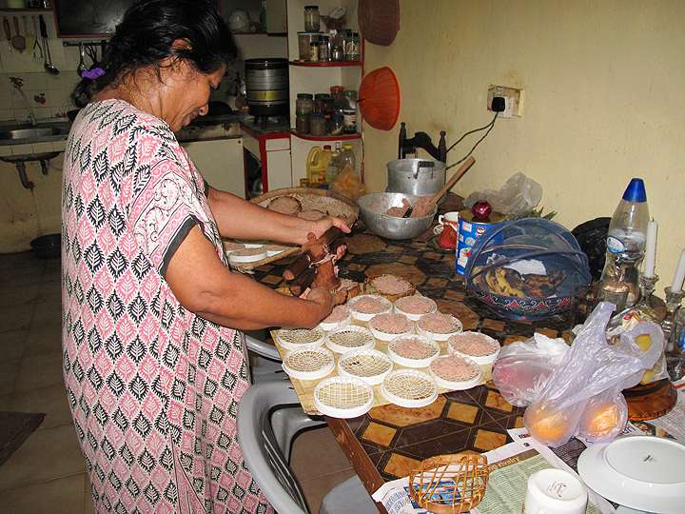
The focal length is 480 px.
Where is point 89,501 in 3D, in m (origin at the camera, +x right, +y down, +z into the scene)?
(-1.05, 1.01, 2.01)

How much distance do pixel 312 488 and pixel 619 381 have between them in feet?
4.92

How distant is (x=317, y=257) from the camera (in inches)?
52.4

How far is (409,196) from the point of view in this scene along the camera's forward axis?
83.1 inches

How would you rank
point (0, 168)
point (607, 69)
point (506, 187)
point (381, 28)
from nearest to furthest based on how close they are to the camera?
point (607, 69), point (506, 187), point (381, 28), point (0, 168)

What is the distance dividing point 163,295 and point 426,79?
219cm

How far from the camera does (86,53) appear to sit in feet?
14.7

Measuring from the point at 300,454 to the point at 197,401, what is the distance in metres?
1.22

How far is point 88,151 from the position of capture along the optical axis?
3.18 feet

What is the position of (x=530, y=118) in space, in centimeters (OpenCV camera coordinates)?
(77, -57, 198)

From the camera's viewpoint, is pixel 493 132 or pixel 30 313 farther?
pixel 30 313

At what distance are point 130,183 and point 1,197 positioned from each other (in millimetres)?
4197

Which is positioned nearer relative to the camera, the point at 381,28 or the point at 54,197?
the point at 381,28

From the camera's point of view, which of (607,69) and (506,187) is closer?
(607,69)

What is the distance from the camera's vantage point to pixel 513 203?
204cm

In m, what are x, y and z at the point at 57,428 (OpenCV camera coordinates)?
(-1.41, 0.85, 2.39)

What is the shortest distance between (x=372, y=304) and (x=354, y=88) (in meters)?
2.59

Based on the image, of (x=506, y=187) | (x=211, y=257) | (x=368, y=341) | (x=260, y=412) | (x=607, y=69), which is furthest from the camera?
(x=506, y=187)

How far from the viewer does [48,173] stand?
167 inches

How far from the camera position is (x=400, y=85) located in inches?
119

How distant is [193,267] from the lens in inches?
35.0

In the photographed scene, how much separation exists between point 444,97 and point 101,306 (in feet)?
6.89

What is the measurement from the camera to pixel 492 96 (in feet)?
7.19
